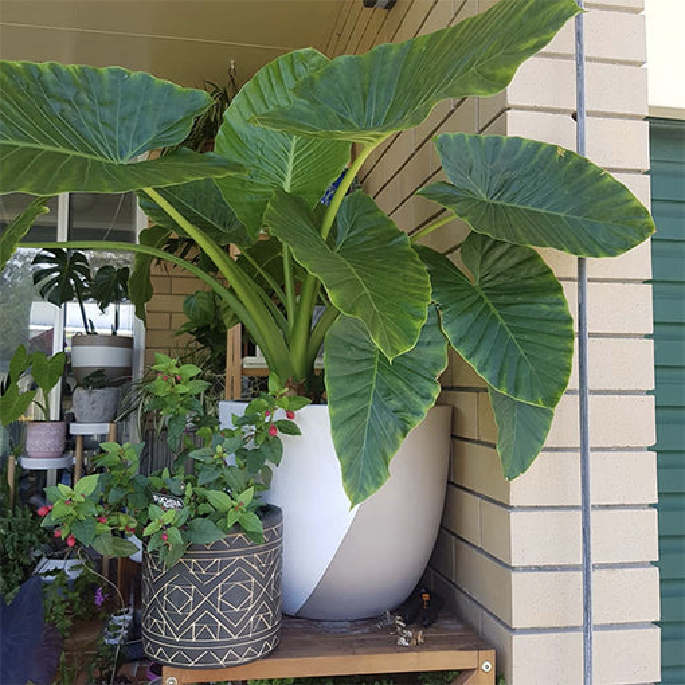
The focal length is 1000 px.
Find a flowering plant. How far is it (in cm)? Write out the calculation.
Position in the image: (179, 486)
Edges: (63, 537), (308, 400)
Size in the image = √((308 - 63)² + (537 - 400)²) = 281 px
True size ≈ 44.5 cm
Depth = focal length · true size / size in the image = 1000 · 44.5 / 281 = 158.4 cm
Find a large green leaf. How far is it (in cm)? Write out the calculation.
Position in the image: (537, 195)
Edges: (443, 165), (653, 230)
Size in the image = √((653 - 443)² + (230 - 165)²) = 220 px
True size ≈ 35.9 cm
Depth = focal length · true size / size in the image = 1000 · 35.9 / 220 = 163.2 cm
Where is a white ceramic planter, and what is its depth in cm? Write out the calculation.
Position in the image: (361, 533)
Edges: (321, 617), (434, 407)
Size in the image = √((434 - 321)² + (617 - 407)²) = 238 px
True size ≈ 41.2 cm
Depth = focal length · true size / size in the image = 1000 · 41.2 / 238 = 173.1 cm
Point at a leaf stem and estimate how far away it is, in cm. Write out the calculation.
Position in the image: (314, 281)
Edges: (296, 375), (368, 144)
Size in the image = √((368 - 296)² + (375 - 144)²) = 242 px
True size ≈ 44.4 cm
Depth = focal length · true size / size in the image = 1000 · 44.4 / 242 = 183.5 cm
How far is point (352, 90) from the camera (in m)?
1.453
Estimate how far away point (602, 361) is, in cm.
174.0
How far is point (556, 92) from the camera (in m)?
1.757
